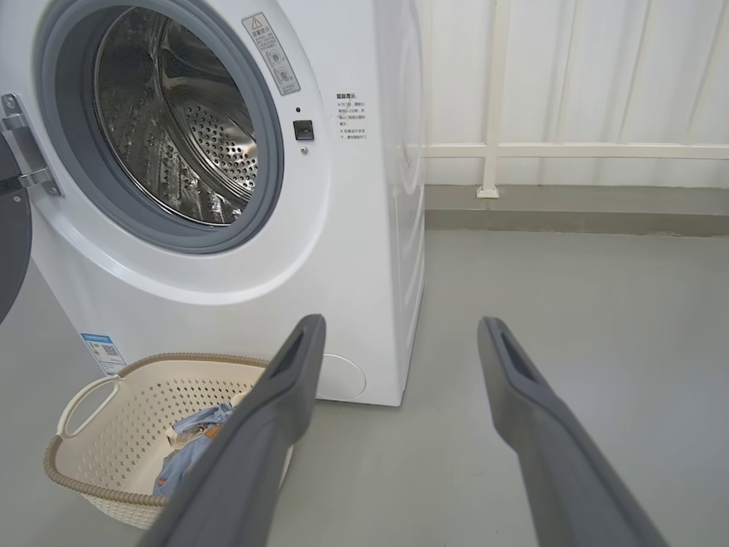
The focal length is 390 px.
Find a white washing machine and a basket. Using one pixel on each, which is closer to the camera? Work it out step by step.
White washing machine: at (164, 133), depth ≈ 62.0 cm
Basket: at (104, 457), depth ≈ 53.0 cm
Depths: 53.0 < 62.0
Answer: basket
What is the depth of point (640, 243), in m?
1.081
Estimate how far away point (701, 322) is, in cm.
76.7
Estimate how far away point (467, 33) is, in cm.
101.6
